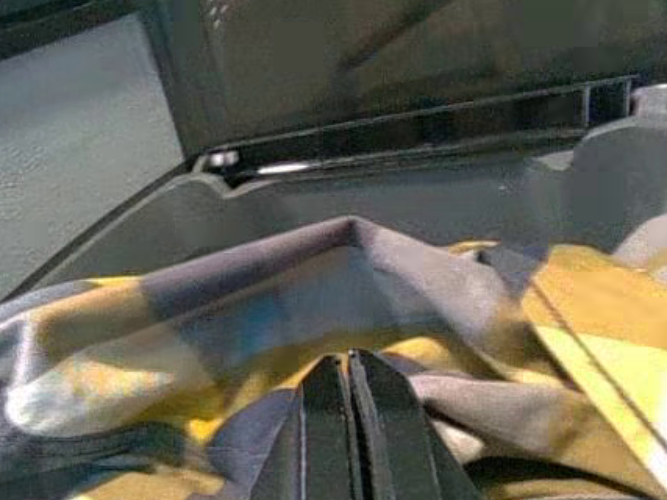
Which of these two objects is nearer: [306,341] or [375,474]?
[375,474]

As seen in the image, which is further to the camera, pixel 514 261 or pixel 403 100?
pixel 403 100

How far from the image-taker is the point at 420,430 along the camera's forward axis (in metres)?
0.086

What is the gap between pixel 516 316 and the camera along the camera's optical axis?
11.8cm

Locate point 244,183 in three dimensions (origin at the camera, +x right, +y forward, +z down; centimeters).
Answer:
(-7.5, 53.0, -5.5)

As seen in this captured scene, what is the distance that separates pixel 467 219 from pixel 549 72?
0.101 meters

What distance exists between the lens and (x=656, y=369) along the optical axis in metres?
0.104

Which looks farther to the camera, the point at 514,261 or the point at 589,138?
the point at 589,138

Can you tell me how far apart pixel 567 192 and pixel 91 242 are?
0.339 m

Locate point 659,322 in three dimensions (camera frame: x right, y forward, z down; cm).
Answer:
(5.5, 11.1, 1.2)

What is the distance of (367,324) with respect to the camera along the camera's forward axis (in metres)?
0.132

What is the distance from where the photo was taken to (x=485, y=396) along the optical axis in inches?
4.13

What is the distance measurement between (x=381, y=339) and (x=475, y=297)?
0.022m

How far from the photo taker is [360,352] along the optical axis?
0.101 meters

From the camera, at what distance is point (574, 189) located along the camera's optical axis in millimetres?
383

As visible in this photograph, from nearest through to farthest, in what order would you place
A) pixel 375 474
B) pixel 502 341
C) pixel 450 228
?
pixel 375 474 < pixel 502 341 < pixel 450 228

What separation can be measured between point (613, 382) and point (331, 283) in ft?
0.183

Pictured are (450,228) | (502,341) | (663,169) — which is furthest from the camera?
(450,228)

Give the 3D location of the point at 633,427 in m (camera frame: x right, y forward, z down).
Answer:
(0.046, 0.099, 0.027)

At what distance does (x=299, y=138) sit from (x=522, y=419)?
1.391ft

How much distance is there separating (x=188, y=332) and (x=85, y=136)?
59.7 cm

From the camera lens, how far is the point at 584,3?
1.220 feet

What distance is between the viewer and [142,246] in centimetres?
50.7
